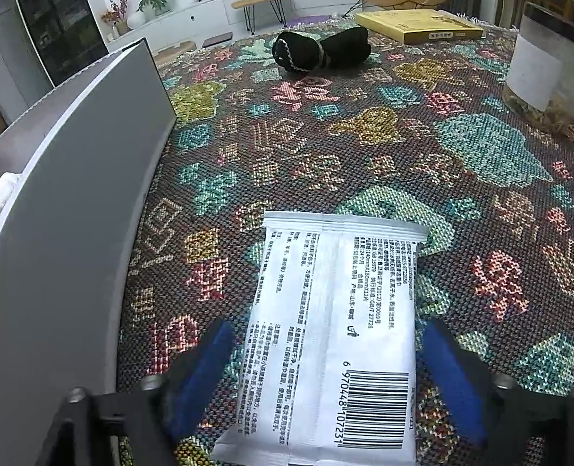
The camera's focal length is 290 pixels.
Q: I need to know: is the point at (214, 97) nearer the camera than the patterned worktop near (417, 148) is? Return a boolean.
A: false
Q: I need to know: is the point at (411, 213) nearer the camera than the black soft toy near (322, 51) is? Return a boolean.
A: true
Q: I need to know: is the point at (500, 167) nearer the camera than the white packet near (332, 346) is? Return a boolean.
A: false
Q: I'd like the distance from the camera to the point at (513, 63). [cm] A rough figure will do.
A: 18 centimeters
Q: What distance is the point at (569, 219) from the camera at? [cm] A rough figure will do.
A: 13 centimeters
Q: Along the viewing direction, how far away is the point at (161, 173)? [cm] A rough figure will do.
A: 23 centimeters
